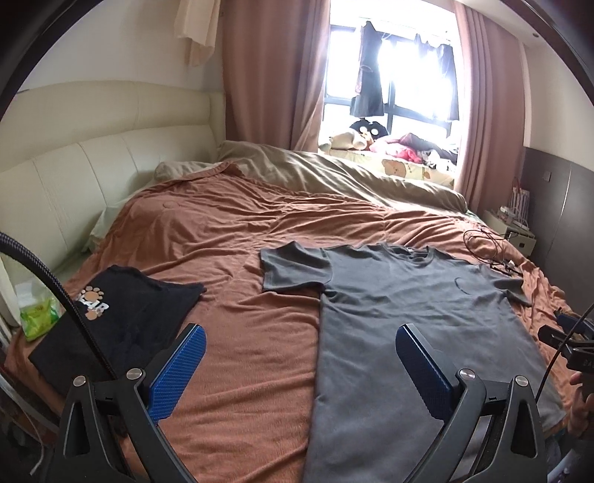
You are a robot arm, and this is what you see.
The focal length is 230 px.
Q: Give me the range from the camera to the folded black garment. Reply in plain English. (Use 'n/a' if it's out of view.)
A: About 0.303m.
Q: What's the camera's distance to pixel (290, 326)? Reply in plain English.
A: Somewhere near 0.394m.
